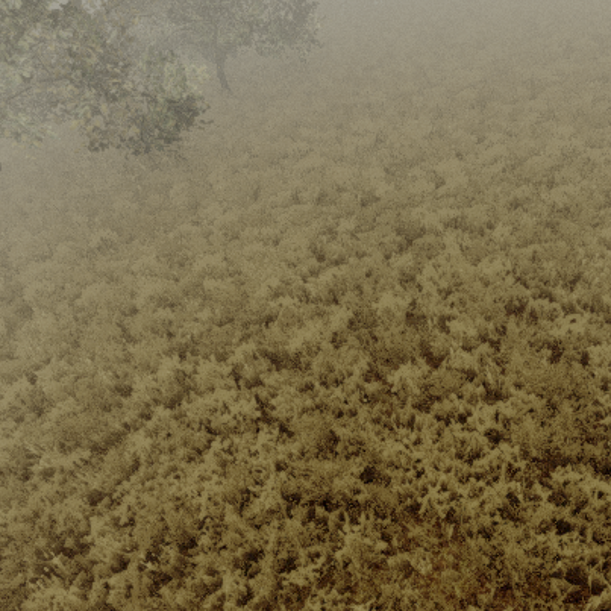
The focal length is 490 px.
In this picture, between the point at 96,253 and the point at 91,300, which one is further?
the point at 96,253

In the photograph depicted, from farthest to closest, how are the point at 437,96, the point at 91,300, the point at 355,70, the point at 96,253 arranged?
the point at 355,70 → the point at 437,96 → the point at 96,253 → the point at 91,300

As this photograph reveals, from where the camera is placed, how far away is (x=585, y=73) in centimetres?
1541

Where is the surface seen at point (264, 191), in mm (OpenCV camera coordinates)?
(-977, -2946, 13352)

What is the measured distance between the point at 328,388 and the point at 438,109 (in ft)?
41.7

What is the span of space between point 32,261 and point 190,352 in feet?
21.7

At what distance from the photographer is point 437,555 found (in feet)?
17.0

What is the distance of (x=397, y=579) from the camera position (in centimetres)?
489

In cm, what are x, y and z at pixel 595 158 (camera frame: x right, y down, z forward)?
(688, -348, 1092)

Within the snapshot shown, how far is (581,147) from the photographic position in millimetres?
11555

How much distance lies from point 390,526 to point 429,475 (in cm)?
77

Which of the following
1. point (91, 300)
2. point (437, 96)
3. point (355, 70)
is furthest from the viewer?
point (355, 70)

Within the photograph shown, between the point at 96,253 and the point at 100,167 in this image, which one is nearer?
the point at 96,253

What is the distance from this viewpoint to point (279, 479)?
19.5ft

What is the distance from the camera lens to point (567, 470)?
507 cm

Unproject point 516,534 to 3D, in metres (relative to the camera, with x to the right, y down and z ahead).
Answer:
(2.26, 2.45, 4.76)

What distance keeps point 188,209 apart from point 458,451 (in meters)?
11.2

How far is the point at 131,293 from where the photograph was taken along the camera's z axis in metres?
11.2

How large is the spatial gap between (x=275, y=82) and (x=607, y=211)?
18164mm

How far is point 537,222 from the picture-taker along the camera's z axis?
975cm

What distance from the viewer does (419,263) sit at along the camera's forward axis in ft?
31.1

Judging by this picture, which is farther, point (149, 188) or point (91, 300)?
point (149, 188)

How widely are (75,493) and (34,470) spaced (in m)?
0.98
